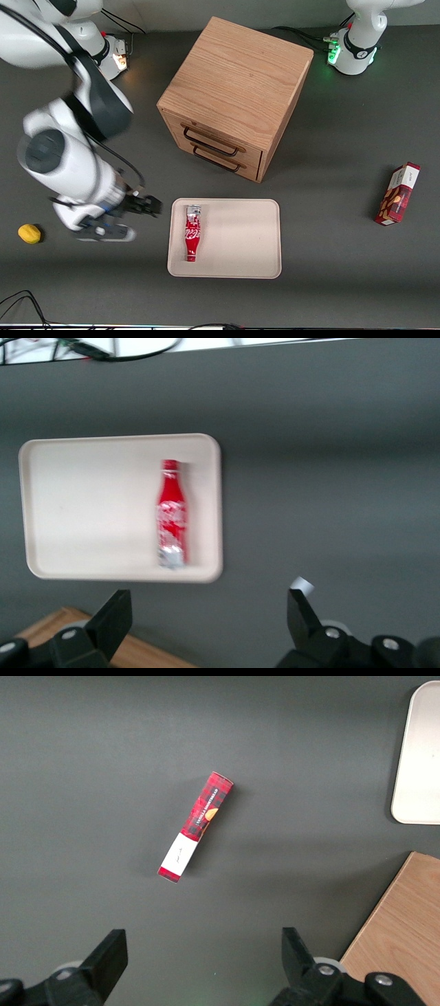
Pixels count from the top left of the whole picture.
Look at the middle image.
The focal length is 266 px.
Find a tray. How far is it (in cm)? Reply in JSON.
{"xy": [89, 510], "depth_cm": 50.2}
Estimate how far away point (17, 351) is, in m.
0.502
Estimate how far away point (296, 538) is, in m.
0.477
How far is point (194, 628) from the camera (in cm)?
49.9
